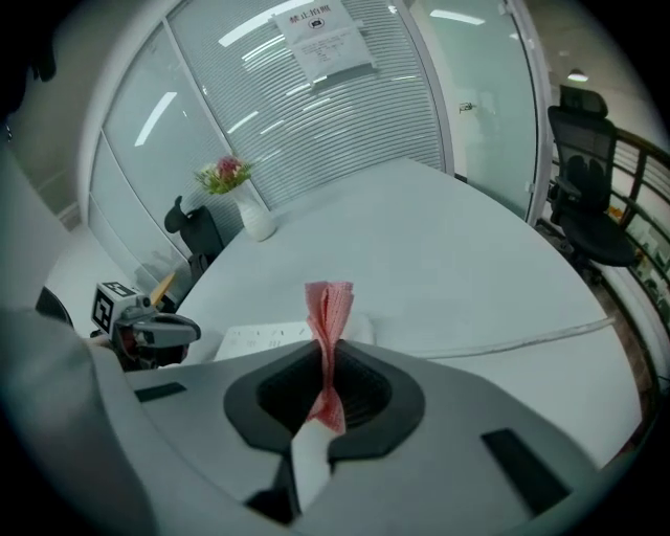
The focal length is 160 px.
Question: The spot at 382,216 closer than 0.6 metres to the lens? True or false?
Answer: true

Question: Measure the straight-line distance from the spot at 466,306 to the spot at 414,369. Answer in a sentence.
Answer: The vector from the spot at 466,306 to the spot at 414,369 has a length of 0.138 metres.

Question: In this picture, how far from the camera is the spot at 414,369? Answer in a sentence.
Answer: The image puts the spot at 414,369 at a depth of 0.062 metres.

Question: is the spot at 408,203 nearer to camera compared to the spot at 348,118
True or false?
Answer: true

